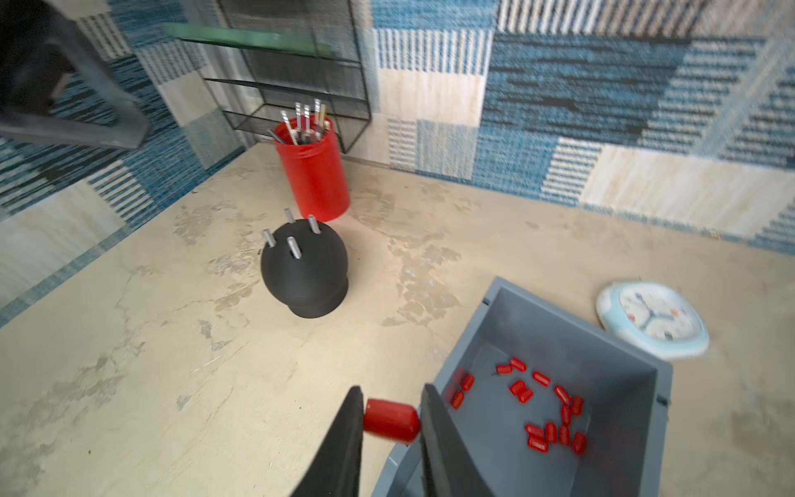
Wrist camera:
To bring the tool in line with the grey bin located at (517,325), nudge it right.
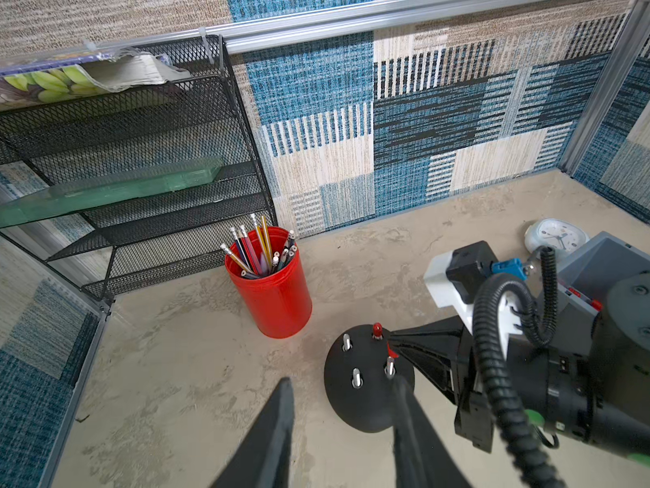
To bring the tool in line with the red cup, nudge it left.
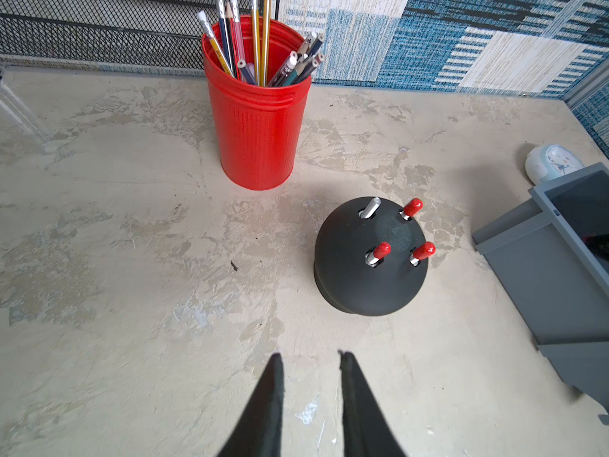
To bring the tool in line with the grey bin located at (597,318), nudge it right.
